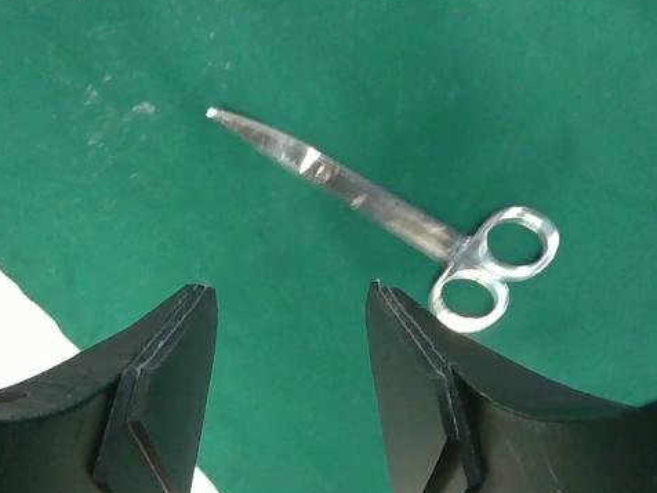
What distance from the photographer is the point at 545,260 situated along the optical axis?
206 millimetres

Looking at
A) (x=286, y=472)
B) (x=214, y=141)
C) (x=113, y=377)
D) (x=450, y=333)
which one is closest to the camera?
(x=113, y=377)

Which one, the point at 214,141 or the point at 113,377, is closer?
the point at 113,377

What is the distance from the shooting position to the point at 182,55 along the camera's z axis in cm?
19.4

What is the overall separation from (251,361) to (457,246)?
0.105m

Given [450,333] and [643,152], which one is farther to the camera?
[643,152]

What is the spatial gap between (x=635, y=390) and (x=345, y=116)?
0.513 ft

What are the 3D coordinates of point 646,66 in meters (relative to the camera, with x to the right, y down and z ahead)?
(0.100, -0.057, 0.174)

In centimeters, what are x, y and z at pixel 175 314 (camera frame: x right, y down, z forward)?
(-3.3, 1.5, 11.7)

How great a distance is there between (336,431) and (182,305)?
0.156 m

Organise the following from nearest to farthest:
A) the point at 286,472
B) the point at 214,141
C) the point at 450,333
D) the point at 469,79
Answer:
1. the point at 450,333
2. the point at 469,79
3. the point at 214,141
4. the point at 286,472

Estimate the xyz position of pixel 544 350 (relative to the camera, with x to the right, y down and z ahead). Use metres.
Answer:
(0.085, 0.041, 0.222)

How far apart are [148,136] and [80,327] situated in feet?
0.353

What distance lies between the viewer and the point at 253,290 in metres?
0.232

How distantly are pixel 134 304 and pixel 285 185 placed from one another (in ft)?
0.310

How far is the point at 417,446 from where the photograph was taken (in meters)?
0.095

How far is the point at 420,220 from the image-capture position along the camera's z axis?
0.681ft

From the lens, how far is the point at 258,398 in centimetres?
25.6

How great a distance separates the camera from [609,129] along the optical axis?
0.604 ft

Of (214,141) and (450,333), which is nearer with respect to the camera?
(450,333)

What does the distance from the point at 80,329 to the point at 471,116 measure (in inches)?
7.92

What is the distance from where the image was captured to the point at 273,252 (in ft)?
0.729

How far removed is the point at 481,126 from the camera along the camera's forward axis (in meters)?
0.190
